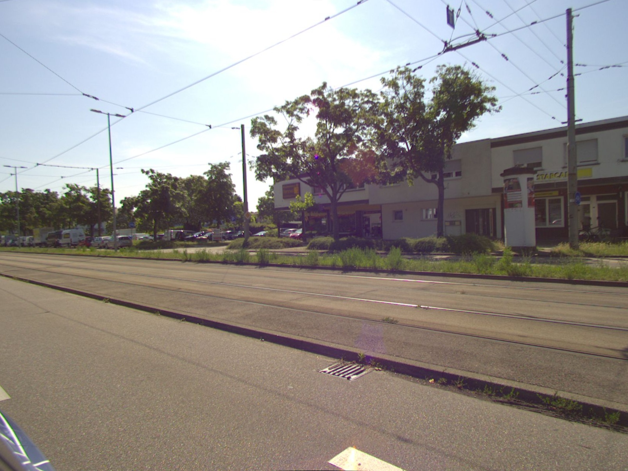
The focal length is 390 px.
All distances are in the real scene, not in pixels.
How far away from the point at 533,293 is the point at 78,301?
10612 millimetres

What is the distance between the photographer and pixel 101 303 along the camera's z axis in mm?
9579

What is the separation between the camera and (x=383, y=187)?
32.2 m

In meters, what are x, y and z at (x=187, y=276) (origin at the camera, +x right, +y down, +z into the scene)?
(-4.47, 1.43, 13.93)

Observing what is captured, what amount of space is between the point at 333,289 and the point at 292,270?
501 centimetres

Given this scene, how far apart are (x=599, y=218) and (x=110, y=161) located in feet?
110

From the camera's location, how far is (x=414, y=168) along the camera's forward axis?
2244cm

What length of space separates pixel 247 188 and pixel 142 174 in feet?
65.8

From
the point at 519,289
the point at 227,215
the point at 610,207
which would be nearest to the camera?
the point at 519,289

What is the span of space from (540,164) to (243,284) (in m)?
22.3

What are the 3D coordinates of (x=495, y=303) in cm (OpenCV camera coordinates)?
(332, 120, 711)

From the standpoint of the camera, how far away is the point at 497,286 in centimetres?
907

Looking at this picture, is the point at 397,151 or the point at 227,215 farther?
the point at 227,215

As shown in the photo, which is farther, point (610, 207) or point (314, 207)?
point (314, 207)

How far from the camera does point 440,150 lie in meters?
22.4

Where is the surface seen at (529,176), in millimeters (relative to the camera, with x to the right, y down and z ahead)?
(10561, -2793, 18980)

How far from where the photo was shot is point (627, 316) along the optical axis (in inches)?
225

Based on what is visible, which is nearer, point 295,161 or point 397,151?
point 397,151

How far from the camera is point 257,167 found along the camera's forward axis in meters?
25.6

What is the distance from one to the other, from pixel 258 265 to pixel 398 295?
8.93 m

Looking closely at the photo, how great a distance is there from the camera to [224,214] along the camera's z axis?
47.8 m

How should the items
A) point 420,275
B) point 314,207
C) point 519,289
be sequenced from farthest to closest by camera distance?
point 314,207 > point 420,275 > point 519,289

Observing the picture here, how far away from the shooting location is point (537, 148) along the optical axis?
24.7 m
